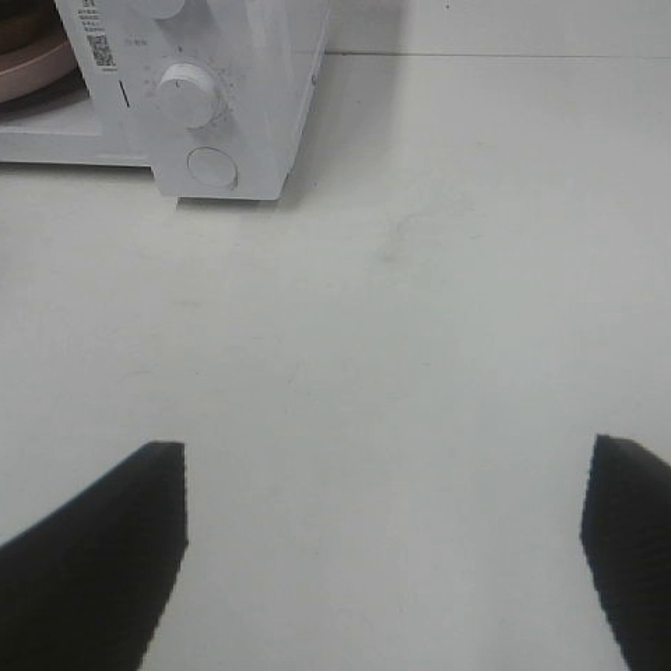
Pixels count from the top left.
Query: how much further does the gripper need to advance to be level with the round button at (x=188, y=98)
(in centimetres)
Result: 36.8 cm
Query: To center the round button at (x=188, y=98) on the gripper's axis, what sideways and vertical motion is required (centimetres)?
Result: left 11.9 cm, up 3.8 cm
